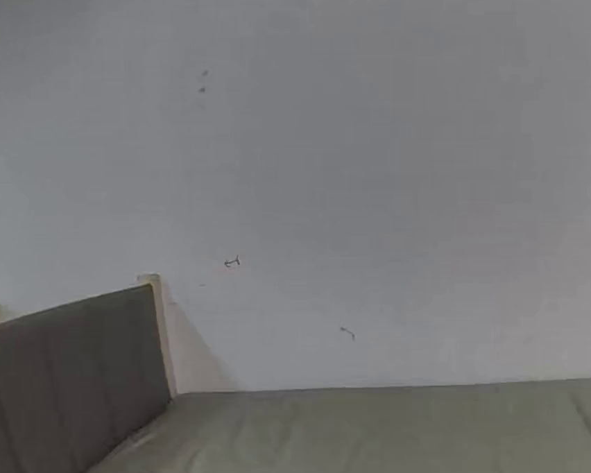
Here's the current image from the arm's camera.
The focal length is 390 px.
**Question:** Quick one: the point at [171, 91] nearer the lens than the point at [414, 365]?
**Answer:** No.

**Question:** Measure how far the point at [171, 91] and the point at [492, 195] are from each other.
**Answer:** 103.5 centimetres.

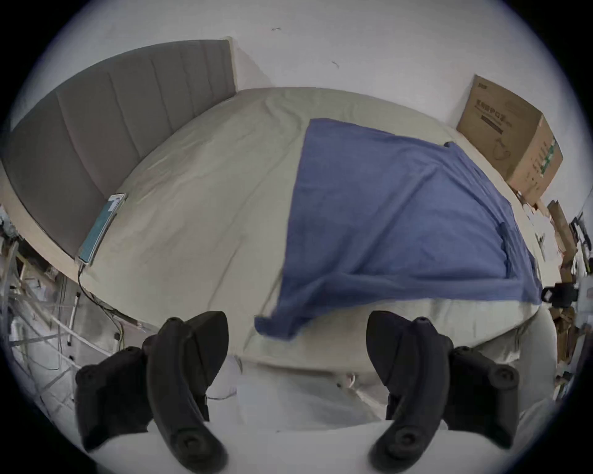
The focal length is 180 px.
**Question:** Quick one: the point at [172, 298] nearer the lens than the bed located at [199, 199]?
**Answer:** Yes.

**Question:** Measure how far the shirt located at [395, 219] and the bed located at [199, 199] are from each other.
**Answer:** 28.7 centimetres.

